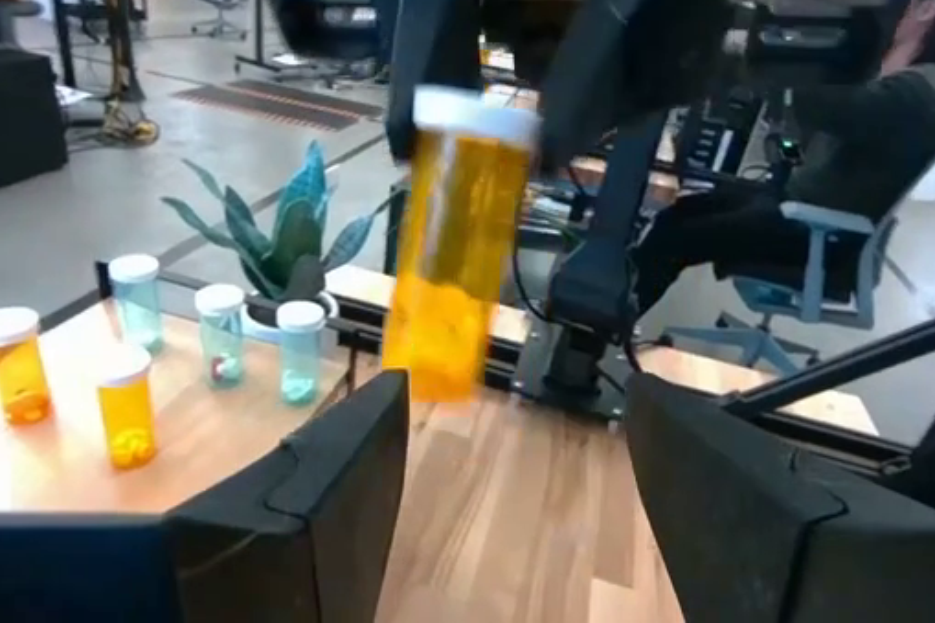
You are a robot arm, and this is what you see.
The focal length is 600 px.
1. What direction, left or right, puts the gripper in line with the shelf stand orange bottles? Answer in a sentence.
With respect to the fingers, the shelf stand orange bottles are located on the left.
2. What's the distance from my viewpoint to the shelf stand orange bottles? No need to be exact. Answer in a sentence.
The scene depth at the shelf stand orange bottles is 0.31 meters.
